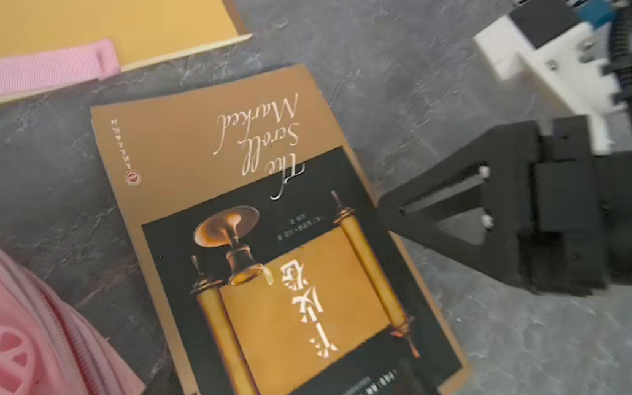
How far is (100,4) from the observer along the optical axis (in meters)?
0.262

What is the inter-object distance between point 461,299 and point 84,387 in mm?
216

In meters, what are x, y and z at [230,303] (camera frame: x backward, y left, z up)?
(-0.218, 0.045, -0.050)

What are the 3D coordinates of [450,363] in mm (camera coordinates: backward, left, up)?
(-248, -74, -85)

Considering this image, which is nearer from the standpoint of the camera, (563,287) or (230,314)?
(563,287)

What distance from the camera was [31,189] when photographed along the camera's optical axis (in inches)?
8.61

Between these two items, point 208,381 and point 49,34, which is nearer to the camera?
point 208,381

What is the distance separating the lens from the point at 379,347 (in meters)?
0.238

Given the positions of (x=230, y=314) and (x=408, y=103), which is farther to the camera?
(x=408, y=103)

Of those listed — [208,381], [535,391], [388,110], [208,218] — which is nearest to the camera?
[208,381]

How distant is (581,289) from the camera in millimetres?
172

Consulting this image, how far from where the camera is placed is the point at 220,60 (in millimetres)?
283

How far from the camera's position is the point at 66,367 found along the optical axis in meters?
0.157

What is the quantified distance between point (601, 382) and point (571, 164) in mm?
187

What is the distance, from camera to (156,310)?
0.663ft

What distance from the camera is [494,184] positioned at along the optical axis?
0.629 ft

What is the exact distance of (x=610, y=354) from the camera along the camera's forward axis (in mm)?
300

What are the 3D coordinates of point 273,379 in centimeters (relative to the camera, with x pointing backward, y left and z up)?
(-21.4, 2.2, -8.3)

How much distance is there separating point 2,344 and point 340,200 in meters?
0.177

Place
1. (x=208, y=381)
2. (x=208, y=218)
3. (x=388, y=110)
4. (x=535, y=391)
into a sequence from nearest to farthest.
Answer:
(x=208, y=381)
(x=208, y=218)
(x=535, y=391)
(x=388, y=110)

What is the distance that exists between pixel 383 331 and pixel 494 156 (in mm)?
109

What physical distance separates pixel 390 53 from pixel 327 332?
211mm

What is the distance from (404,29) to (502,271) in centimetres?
23.0
